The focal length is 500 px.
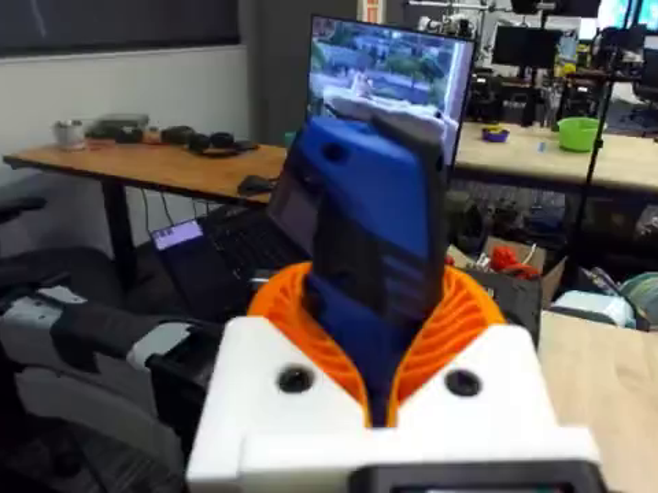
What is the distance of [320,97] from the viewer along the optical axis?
175.4 centimetres

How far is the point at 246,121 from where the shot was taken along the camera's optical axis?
3517 mm

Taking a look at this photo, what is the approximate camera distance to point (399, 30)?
57.10 inches

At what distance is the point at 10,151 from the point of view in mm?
2158

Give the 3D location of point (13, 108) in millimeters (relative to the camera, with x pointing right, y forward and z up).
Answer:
(-1293, 2139, 567)

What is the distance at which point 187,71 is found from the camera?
2.95 metres

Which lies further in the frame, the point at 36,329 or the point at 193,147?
the point at 193,147

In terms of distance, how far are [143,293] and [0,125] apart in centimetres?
94.6

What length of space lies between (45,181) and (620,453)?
243.8cm

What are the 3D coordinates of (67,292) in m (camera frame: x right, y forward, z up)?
(-0.256, 0.512, -0.045)

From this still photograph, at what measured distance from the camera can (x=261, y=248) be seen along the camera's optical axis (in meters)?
1.06

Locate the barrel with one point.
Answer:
(377,233)

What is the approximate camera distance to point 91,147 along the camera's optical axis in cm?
212.2

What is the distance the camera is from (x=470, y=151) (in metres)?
2.23

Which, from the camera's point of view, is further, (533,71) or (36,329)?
(533,71)

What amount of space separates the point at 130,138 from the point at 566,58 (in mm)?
4824

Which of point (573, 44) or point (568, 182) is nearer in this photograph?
point (568, 182)

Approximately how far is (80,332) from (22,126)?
211.8 cm
